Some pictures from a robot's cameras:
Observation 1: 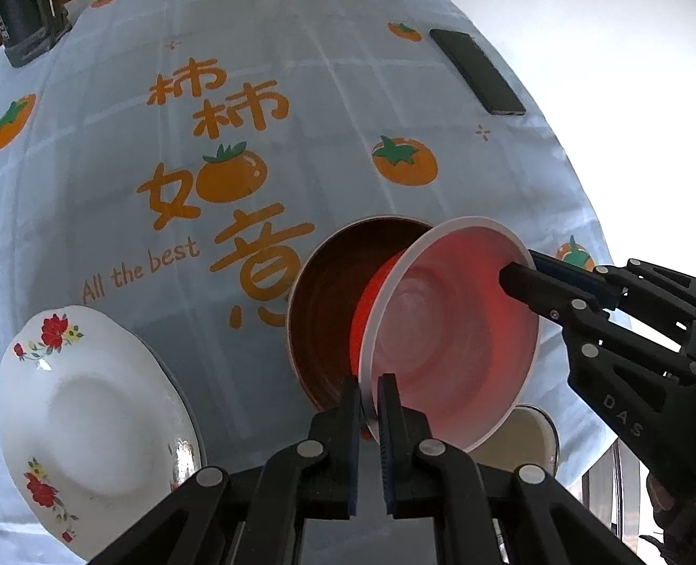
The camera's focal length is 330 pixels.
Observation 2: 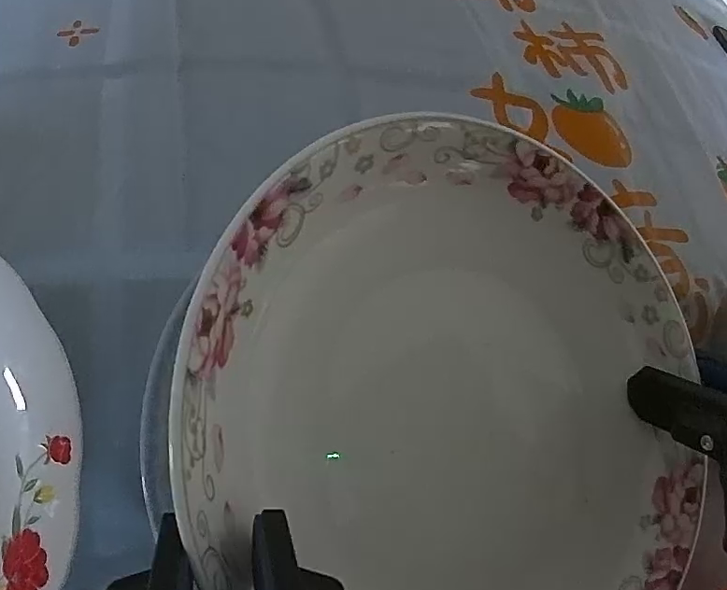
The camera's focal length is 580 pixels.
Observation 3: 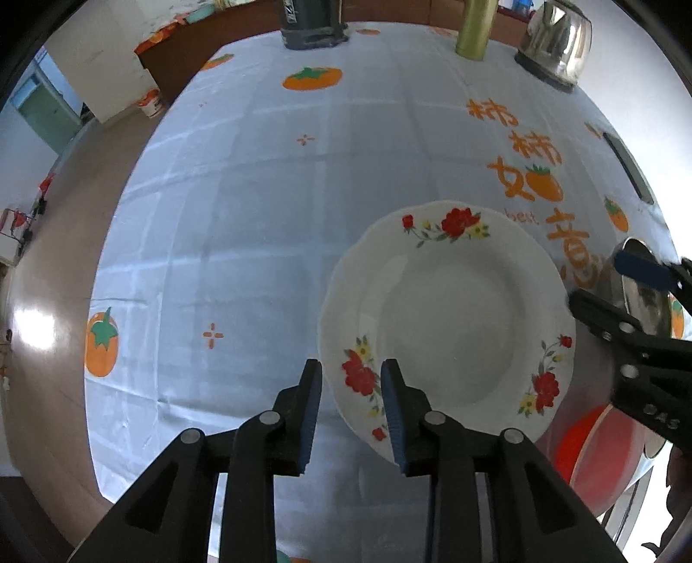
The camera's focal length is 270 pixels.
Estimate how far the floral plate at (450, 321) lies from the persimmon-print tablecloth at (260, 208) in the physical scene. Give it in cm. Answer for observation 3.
19.1 cm.
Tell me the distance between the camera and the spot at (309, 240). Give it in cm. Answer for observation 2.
15.0 cm.
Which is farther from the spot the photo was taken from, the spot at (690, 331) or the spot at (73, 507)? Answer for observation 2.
The spot at (690, 331).
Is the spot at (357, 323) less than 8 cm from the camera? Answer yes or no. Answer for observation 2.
No.
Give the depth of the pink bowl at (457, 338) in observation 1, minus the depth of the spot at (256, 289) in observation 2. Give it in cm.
4.3 cm.
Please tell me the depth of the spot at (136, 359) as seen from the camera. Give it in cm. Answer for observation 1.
15.3 cm.
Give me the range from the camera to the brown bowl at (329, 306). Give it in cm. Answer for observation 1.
17.9 cm.
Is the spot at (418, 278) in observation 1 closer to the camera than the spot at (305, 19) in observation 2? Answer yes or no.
Yes.
